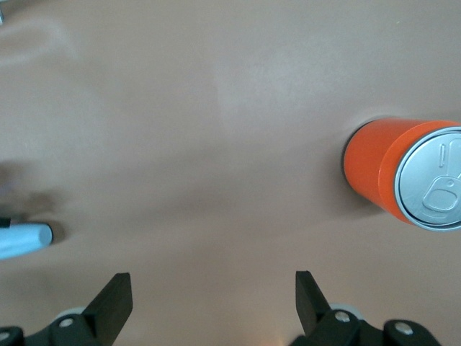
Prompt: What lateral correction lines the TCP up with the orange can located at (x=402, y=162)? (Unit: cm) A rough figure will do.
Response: Right 27 cm

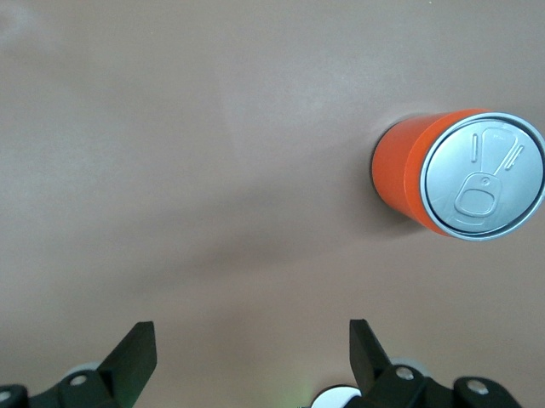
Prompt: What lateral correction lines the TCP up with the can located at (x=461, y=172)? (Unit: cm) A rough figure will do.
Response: Right 25 cm

